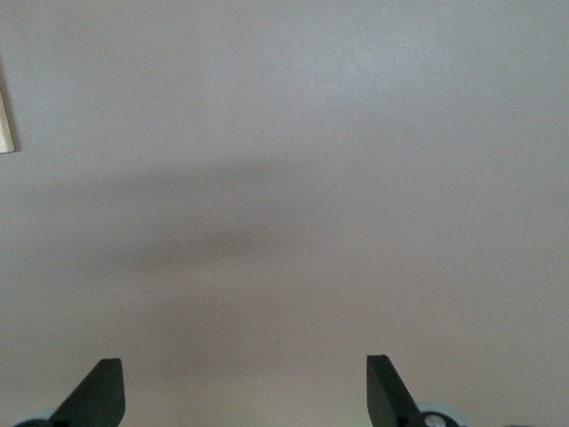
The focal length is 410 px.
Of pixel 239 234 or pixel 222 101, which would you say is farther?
pixel 239 234

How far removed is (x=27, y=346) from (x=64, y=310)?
100 millimetres

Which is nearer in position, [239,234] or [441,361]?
[239,234]

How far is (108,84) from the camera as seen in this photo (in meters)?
0.56

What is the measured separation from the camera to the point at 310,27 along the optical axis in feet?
1.77

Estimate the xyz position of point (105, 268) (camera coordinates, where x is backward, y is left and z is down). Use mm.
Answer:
(-632, 278, 85)

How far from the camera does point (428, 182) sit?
0.59 m

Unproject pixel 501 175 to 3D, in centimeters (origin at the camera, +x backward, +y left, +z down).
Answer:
(-58.3, -30.4, -5.3)

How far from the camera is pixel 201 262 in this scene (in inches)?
24.62

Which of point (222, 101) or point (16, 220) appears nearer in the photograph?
point (222, 101)

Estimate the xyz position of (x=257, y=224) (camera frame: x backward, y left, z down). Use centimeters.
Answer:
(-60.9, 4.0, 1.6)

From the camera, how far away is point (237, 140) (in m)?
0.58

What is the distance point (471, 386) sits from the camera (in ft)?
2.19

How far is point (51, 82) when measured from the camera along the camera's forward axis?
1.853 feet

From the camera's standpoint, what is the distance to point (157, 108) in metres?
0.57

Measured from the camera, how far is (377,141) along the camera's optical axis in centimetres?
57.6

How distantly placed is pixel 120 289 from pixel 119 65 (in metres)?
0.33

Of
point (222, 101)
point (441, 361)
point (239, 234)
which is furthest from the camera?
point (441, 361)

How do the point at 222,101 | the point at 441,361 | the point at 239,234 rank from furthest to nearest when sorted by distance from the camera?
the point at 441,361
the point at 239,234
the point at 222,101

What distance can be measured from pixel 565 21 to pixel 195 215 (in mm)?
555

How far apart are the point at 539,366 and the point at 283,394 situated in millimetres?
409

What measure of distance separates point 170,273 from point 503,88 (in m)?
0.54

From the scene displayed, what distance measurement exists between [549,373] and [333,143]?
1.646 ft
